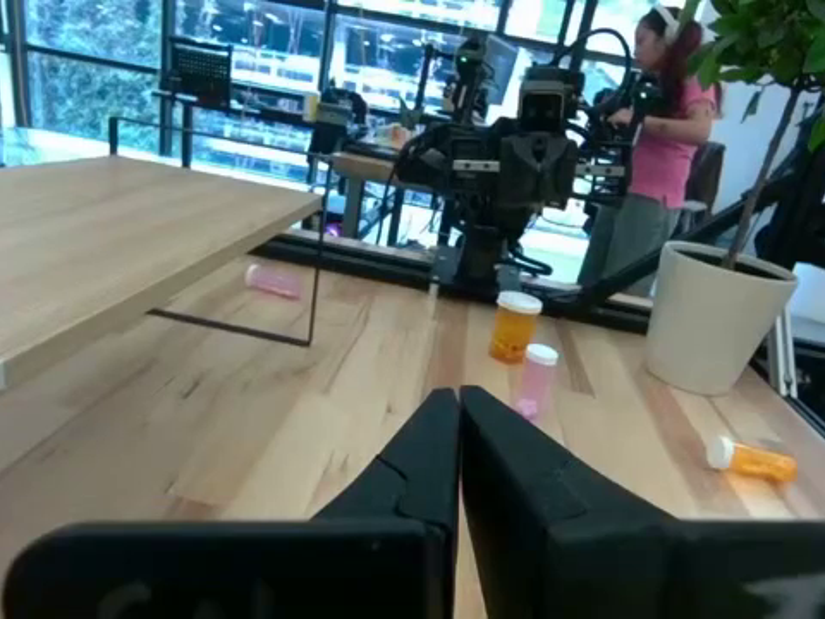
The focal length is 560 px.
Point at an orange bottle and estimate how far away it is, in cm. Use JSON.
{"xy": [733, 456], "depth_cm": 45.4}
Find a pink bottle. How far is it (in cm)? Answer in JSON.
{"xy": [267, 277], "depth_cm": 69.8}
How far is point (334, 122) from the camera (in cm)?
380.5
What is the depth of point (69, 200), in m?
0.335
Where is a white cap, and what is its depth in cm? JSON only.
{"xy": [519, 301], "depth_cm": 57.3}
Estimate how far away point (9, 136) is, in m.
4.180
